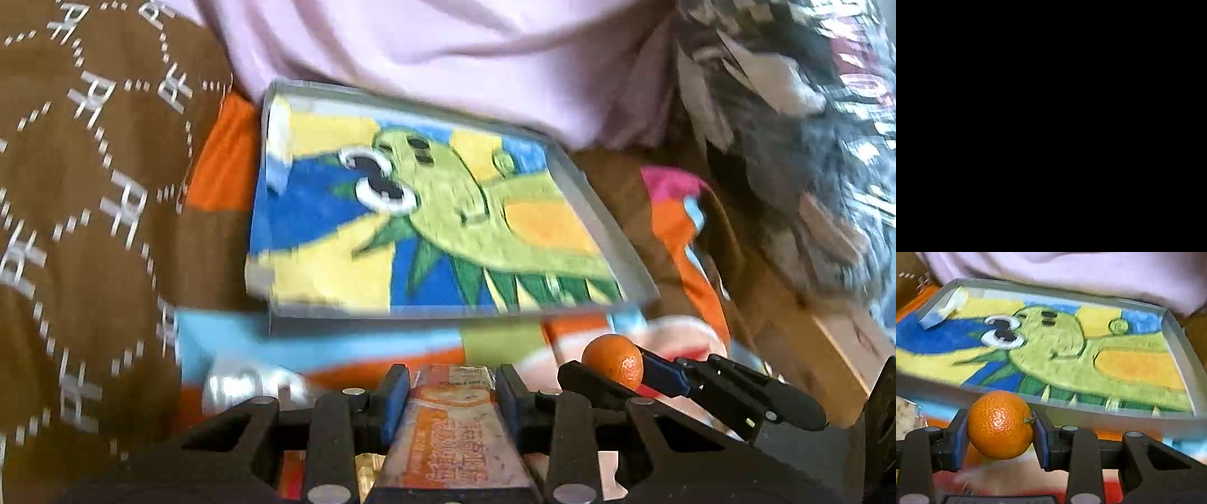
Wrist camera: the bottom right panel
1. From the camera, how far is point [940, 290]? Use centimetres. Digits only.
39.9
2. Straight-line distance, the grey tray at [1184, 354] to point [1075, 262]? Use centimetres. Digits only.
22.0
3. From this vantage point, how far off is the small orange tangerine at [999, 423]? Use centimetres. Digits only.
12.6
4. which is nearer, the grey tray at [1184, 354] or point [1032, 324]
grey tray at [1184, 354]
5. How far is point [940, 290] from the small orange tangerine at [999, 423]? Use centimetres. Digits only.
34.2
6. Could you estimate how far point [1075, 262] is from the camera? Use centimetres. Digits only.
43.6
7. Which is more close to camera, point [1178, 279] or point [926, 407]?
point [926, 407]
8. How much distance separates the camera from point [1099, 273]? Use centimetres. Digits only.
43.5
